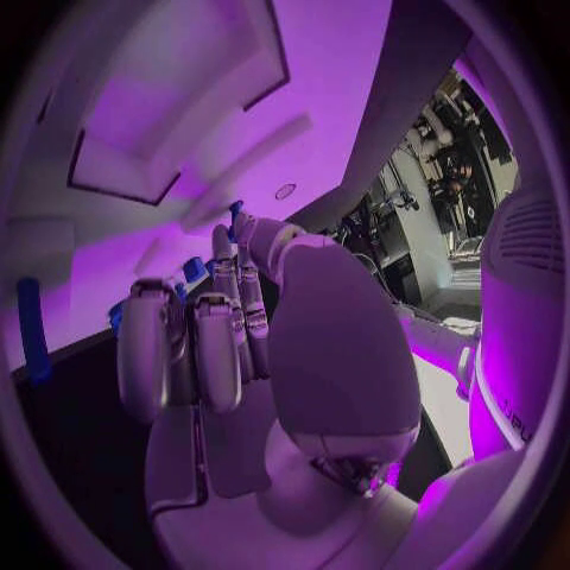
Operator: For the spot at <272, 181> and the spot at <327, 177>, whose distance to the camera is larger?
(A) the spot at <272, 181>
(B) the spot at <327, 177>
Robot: (B) the spot at <327, 177>
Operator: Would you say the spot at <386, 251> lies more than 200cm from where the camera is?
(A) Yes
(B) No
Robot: (B) No
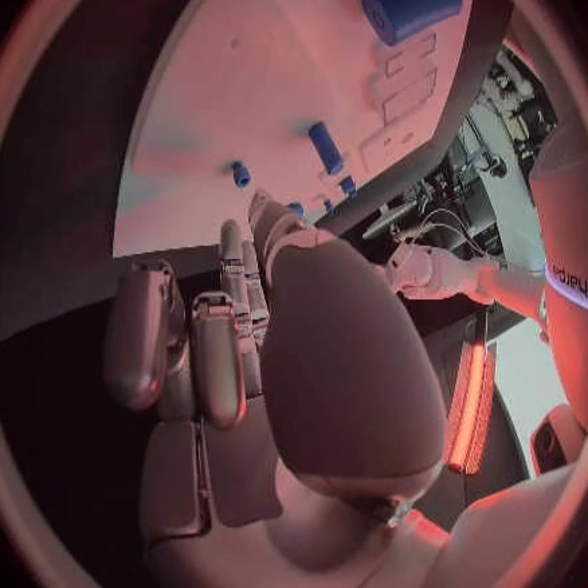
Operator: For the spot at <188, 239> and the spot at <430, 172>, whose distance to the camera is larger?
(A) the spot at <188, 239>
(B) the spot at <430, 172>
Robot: (B) the spot at <430, 172>
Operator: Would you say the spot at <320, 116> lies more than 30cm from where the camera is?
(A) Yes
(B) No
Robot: (B) No
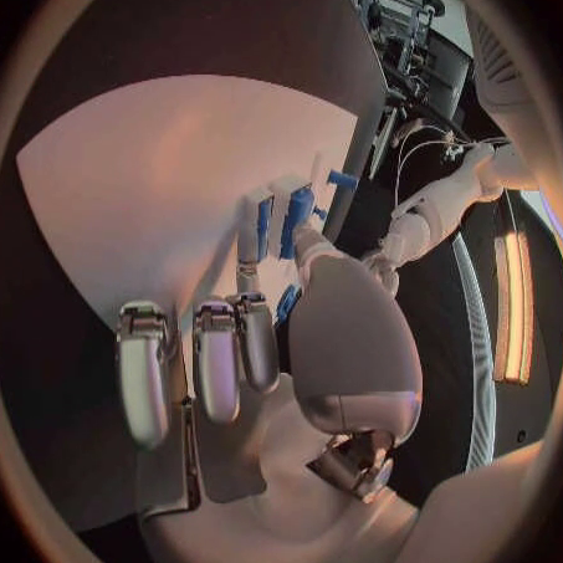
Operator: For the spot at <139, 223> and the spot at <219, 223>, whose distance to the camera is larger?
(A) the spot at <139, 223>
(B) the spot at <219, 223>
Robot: (B) the spot at <219, 223>
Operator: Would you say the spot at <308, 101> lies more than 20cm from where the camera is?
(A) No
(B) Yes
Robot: (A) No
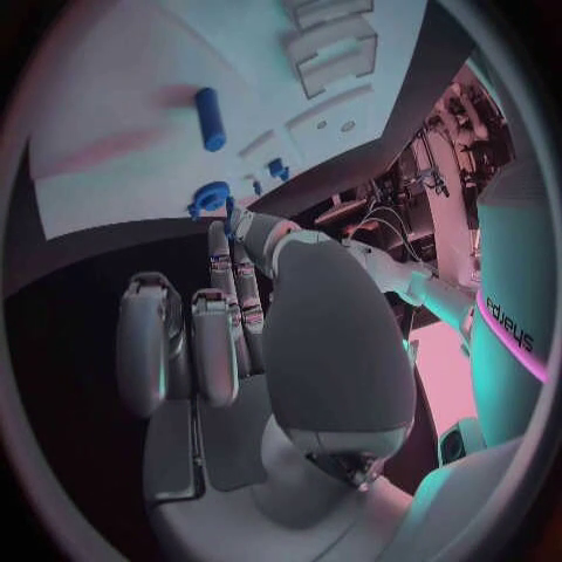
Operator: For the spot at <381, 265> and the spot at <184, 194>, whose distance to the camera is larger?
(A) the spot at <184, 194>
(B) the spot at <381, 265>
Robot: (B) the spot at <381, 265>
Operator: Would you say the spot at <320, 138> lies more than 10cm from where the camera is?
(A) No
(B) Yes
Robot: (B) Yes
